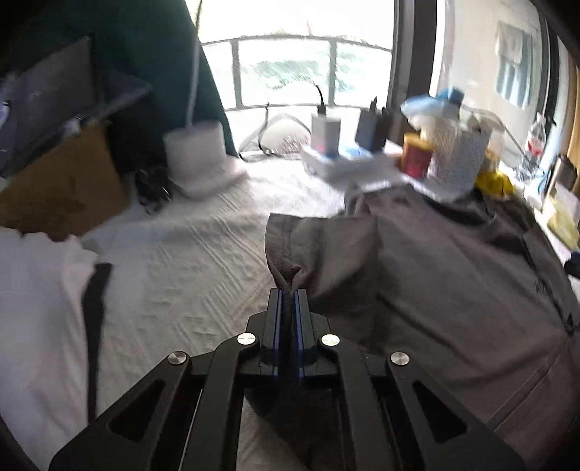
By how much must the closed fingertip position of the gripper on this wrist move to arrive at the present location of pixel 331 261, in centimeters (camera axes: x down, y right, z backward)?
(-2.0, 3.0, -2.5)

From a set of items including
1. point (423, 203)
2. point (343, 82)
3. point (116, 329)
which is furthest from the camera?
point (343, 82)

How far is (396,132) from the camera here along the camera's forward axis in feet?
1.295

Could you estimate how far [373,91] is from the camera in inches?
62.79

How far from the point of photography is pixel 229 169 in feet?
0.979

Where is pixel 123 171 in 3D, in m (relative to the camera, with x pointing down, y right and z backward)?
(-0.121, -0.292, -0.302)

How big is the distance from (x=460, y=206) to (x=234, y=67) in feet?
5.696

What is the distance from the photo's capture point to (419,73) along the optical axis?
0.288 m

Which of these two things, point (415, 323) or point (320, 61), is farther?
point (320, 61)

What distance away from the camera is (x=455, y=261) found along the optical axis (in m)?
0.191

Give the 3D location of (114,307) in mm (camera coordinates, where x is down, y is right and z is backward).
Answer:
(62, -158, -150)

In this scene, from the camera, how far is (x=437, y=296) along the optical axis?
0.164 metres

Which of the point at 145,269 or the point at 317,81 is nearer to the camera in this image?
the point at 145,269

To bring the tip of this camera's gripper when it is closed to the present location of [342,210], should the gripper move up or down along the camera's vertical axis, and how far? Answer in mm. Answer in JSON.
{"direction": "up", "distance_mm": 68}

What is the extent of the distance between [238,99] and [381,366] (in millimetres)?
1853

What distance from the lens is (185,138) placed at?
0.245m

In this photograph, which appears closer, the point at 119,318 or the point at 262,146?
the point at 119,318

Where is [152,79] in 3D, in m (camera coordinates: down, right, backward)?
(-0.205, -0.173, -0.189)

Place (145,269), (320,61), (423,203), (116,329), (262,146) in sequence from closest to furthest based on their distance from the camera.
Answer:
(116,329)
(145,269)
(423,203)
(262,146)
(320,61)

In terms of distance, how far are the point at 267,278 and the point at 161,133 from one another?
0.259 meters

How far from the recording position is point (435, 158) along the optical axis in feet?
0.999

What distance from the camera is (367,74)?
1.460 meters

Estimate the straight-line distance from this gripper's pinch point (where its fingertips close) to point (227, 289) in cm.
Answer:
6.7

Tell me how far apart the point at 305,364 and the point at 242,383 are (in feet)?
0.074

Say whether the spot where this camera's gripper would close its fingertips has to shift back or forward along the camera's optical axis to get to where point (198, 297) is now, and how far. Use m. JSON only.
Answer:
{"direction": "forward", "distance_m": 0.037}

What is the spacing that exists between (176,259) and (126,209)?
5.44 inches

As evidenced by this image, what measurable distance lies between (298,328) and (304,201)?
0.196 m
